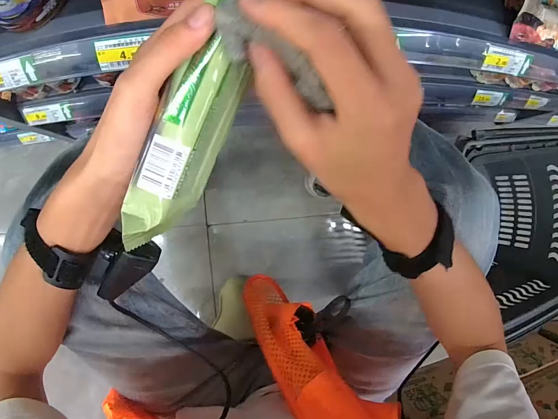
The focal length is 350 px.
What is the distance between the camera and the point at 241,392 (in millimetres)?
429

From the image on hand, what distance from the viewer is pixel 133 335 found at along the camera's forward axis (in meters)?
0.323

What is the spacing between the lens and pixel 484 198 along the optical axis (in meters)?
0.317

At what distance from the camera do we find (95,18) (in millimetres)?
259

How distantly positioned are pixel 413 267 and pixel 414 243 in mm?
26

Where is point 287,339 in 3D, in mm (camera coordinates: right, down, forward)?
(13, 161, 411)

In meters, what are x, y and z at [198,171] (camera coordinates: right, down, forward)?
(-0.048, -0.023, 0.205)

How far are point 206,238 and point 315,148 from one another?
633 mm

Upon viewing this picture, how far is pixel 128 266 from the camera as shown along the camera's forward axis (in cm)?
24.5

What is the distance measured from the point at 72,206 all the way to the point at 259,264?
2.101 feet

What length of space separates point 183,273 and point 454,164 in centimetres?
62.9

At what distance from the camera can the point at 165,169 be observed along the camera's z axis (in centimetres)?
18.5

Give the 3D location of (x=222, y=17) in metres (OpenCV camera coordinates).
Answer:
(-0.025, -0.090, 0.144)

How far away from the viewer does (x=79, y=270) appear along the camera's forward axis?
0.709 feet

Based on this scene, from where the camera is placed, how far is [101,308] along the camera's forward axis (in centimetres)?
29.5

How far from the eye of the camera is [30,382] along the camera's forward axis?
0.245 metres
